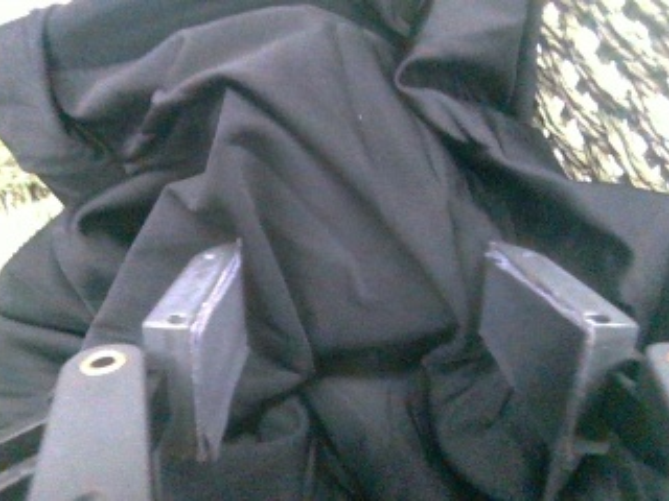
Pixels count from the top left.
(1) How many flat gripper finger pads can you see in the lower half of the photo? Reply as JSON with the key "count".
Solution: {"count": 2}
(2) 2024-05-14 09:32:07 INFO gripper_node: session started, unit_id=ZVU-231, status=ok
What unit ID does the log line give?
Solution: ZVU-231
(3) I need to know: is the spot at pixel (3, 314) nearer the camera than the spot at pixel (642, 257) is? Write 1 for yes and 0 for no.
Solution: 0
(4) distance camera the spot at pixel (30, 209)
Measure in cm. Roughly is fine.
Solution: 18
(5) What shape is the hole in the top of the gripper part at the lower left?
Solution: round
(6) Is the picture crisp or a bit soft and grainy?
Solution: a bit soft and grainy
(7) which of the spot at pixel (9, 180) and the black cloth at (343, 209) does the camera see from farther away
Solution: spot at pixel (9, 180)
